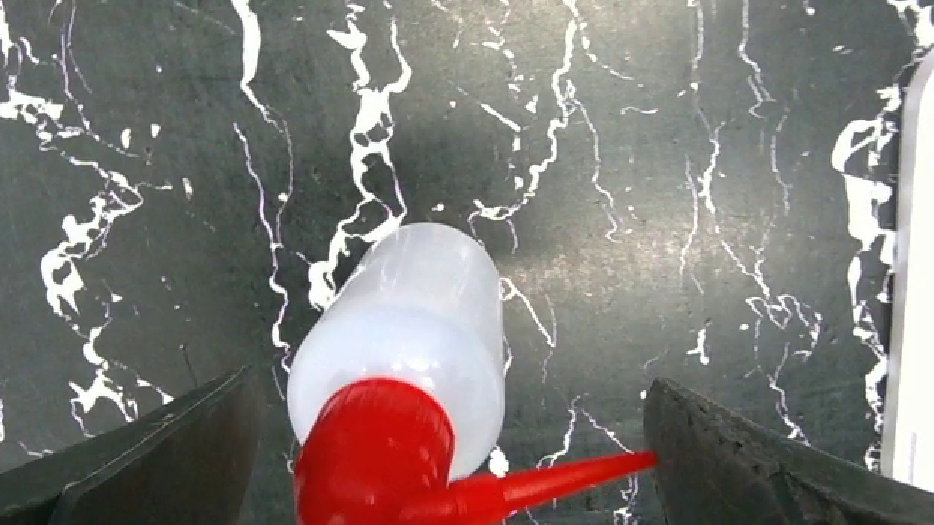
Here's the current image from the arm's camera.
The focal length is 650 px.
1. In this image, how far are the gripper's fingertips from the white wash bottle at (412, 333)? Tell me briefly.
Estimated at 1.8 centimeters.
